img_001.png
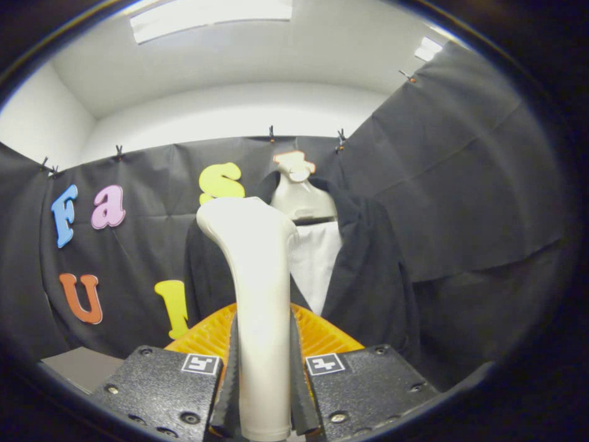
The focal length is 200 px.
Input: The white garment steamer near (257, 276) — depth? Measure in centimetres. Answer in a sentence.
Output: The camera is 11.4cm from the white garment steamer near (257, 276).
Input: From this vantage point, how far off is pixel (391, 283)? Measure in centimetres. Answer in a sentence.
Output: That's 31.7cm.
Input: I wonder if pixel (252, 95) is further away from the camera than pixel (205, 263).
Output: yes
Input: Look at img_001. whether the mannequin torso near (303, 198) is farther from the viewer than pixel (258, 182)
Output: no
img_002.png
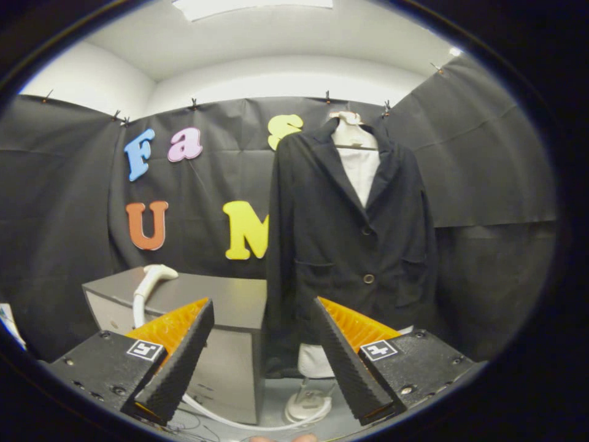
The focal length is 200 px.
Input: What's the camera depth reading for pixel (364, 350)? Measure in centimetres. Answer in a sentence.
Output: The depth is 6.8cm.
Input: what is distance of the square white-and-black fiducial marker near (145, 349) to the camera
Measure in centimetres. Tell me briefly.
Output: Around 4.9cm.
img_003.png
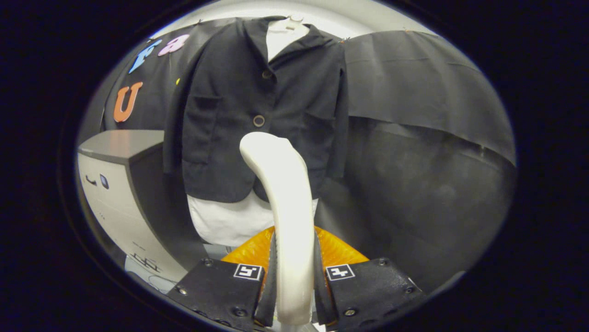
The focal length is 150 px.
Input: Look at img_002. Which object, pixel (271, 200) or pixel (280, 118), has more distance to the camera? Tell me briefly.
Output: Farther: pixel (280, 118)
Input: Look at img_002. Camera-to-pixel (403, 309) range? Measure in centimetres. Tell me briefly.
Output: Approximately 41.7cm.
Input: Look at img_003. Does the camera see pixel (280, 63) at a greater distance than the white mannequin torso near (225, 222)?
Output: no
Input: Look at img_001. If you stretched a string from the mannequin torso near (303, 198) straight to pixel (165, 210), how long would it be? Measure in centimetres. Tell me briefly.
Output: ~59.9cm
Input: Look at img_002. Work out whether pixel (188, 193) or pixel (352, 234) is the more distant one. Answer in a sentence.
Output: I'd go with pixel (188, 193).
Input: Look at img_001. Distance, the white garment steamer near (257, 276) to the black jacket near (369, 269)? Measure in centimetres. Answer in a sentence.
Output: The distance is about 25.6cm.
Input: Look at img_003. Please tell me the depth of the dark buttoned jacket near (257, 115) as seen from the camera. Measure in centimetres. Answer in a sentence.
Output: Its depth is about 19.8cm.
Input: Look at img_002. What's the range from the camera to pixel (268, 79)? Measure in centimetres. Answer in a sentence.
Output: That's 93.3cm.
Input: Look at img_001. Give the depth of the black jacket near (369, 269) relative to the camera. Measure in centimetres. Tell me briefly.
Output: Around 31.3cm.
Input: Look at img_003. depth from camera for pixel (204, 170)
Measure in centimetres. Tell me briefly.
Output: Somewhere near 19.1cm.
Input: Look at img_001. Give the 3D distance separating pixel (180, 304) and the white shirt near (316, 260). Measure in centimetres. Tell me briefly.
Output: 59.5cm
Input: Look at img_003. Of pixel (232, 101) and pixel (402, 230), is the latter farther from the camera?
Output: yes
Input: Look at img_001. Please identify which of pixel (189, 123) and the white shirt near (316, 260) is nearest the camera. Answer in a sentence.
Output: The white shirt near (316, 260) is nearer the lens.
